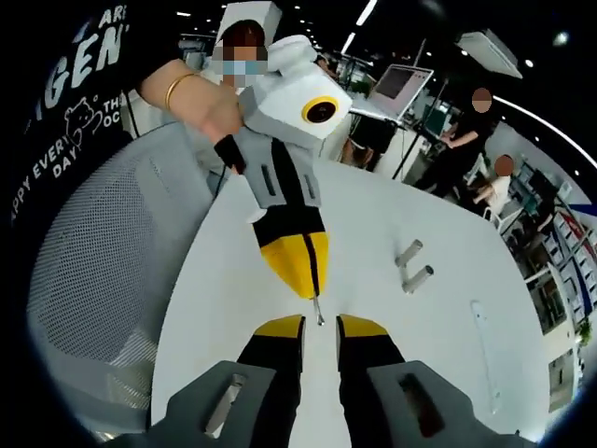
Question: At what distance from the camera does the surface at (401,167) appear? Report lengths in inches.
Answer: 72.0

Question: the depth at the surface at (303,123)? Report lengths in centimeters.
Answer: 13.5

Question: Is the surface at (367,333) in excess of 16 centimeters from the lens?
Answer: no

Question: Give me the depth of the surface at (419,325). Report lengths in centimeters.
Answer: 26.5

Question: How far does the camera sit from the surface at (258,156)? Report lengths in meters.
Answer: 0.130

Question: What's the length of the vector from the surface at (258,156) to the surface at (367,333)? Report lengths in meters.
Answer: 0.129

